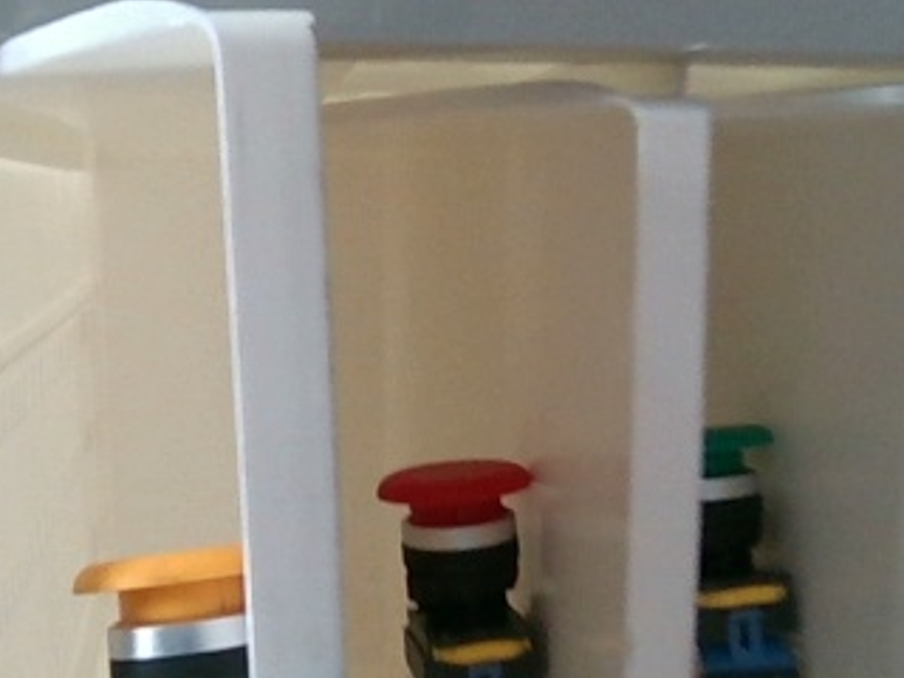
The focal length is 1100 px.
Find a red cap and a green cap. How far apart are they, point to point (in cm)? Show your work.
Red cap: pixel (453, 490), depth ≈ 26.6 cm
Green cap: pixel (727, 444), depth ≈ 28.6 cm
Gap in the image plane ≈ 7.4 cm
Depth gap = 28.6 − 26.6 = 2.0 cm
Distance = √(gap in the image plane² + depth gap²) = √(7.4² + 2.0²) = 7.7 cm
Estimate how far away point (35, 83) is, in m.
0.177
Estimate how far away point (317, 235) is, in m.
0.134
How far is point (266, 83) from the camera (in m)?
0.130
